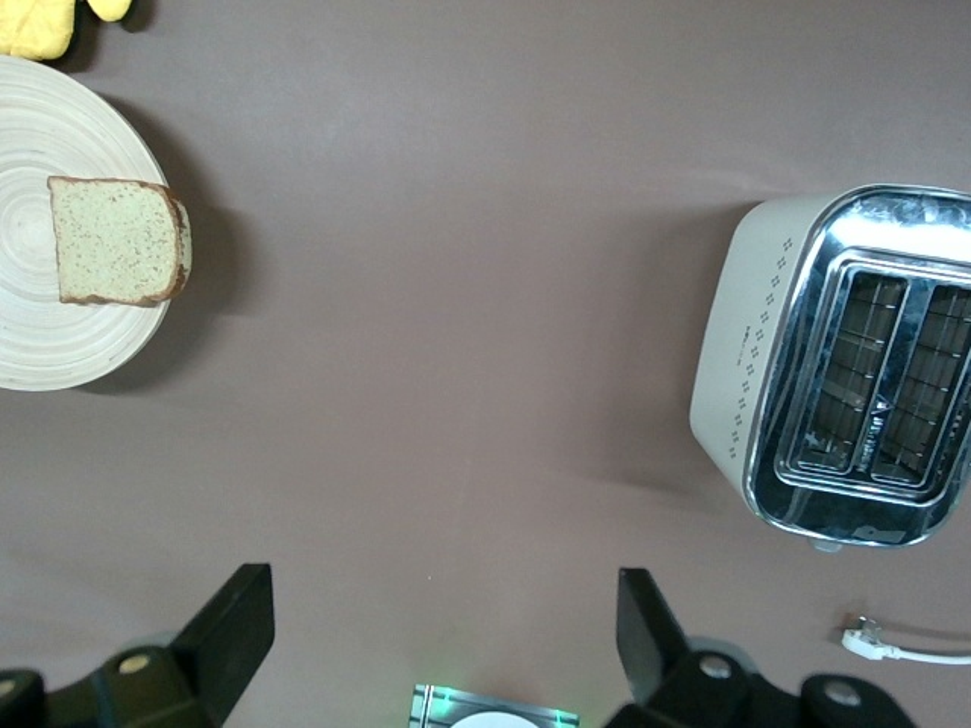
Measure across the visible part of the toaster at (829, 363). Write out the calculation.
Real size ≈ 24.8 cm
Opposite edges: (829, 196), (829, 543)
Size in the image = 543 - 196 = 347 px
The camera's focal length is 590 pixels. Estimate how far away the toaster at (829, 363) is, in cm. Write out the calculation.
Depth = focal length · real size / size in the image = 590 · 24.8 / 347 = 42.2 cm
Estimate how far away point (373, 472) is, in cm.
63.1
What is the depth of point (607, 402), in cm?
59.6
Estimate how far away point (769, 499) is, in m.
0.421
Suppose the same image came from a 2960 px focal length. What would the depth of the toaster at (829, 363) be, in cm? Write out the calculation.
Depth = focal length · real size / size in the image = 2960 · 24.8 / 347 = 211.6 cm
